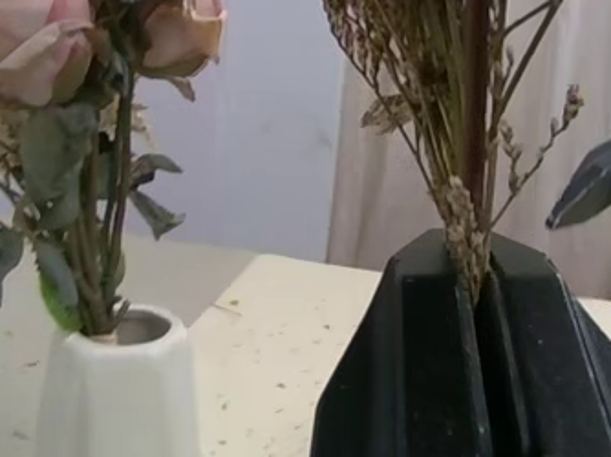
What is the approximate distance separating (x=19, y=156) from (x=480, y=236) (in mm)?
182

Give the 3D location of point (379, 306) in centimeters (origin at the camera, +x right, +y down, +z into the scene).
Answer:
(0.8, 0.8, 7.5)

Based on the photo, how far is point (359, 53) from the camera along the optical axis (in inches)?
3.44

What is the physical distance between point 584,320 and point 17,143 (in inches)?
7.58

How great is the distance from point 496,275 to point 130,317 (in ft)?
0.650

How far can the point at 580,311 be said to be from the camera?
7.1 centimetres

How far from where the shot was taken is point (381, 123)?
8.7 cm

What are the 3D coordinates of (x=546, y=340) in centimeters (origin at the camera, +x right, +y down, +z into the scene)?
(2.3, 1.1, 6.7)

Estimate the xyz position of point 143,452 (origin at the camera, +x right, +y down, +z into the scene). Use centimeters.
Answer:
(-5.1, 7.1, 23.8)

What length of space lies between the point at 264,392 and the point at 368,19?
0.445 metres

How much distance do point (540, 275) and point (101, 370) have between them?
7.21 inches

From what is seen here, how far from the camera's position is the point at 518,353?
2.61 inches

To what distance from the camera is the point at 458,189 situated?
79 mm

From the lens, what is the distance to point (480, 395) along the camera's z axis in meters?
0.064

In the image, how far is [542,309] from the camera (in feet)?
0.231

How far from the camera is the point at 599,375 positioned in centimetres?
6.4

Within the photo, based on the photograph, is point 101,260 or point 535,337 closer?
point 535,337

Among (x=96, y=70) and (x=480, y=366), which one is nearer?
(x=480, y=366)

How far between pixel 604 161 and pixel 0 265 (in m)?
0.225

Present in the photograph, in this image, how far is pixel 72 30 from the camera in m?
0.204
